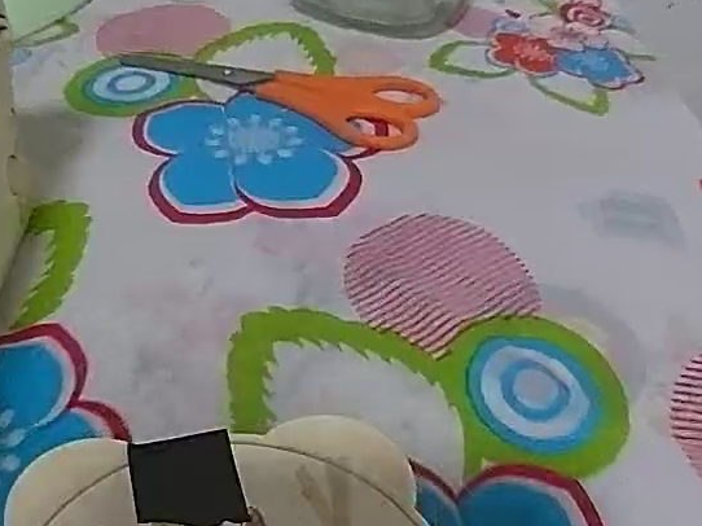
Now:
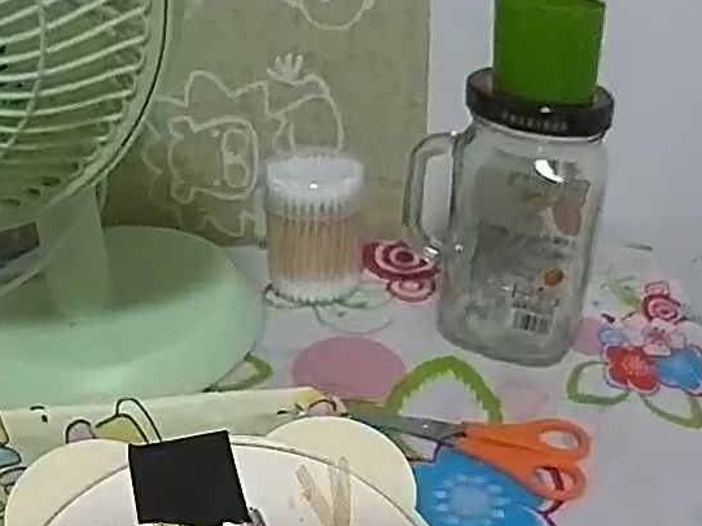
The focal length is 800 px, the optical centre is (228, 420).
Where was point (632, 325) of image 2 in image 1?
[541, 22]
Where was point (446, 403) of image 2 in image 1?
[267, 56]
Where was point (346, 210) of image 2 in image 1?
out of view
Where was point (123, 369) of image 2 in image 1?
out of view
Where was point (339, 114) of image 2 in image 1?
out of view
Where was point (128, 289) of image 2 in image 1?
out of view
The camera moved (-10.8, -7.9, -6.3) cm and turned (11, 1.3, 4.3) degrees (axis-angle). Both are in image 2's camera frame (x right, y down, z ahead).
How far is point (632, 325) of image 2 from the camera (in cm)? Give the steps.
In image 1: (541, 22)
Lens distortion: too large to triangulate
Depth by eye ≈ 42.3 cm
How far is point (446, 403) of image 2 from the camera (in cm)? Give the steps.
In image 1: (267, 56)
Lens distortion: too large to triangulate
Depth by eye ≈ 38.4 cm
